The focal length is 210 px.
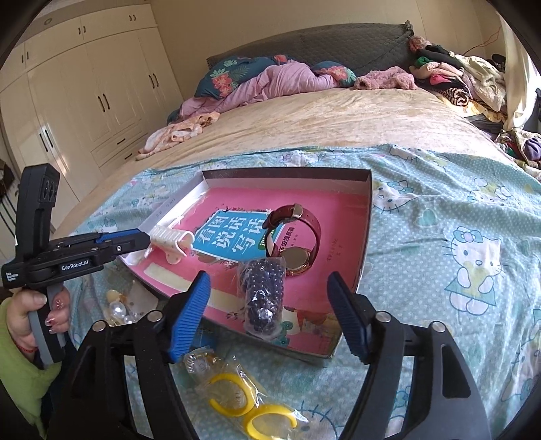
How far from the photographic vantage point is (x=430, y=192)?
216mm

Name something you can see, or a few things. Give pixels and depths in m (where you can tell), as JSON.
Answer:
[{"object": "cream hair clip", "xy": [172, 239], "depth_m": 0.228}, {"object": "pearl hair clip", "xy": [118, 310], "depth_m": 0.186}, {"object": "shallow box", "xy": [367, 217]}, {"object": "red-strap watch", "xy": [298, 237], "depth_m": 0.230}, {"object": "bed", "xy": [315, 121], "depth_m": 0.579}]

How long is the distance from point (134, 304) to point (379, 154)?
458 mm

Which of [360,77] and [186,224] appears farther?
[360,77]

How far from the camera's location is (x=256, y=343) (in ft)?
0.521

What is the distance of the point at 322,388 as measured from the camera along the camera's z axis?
4.48 inches

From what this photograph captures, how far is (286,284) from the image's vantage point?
0.620 feet

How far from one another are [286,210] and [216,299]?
114mm

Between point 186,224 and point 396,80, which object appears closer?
point 186,224

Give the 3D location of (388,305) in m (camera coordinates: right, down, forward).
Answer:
(0.100, 0.069, 0.143)

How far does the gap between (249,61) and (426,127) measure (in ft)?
4.597

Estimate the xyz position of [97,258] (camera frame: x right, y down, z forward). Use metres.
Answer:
(-0.140, 0.029, 0.125)

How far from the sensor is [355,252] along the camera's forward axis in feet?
0.639

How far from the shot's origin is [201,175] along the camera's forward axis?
0.378 m

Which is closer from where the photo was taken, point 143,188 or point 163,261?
point 163,261

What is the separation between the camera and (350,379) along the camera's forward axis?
0.363 feet

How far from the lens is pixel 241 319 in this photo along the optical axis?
0.171 m

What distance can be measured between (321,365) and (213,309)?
11.4cm
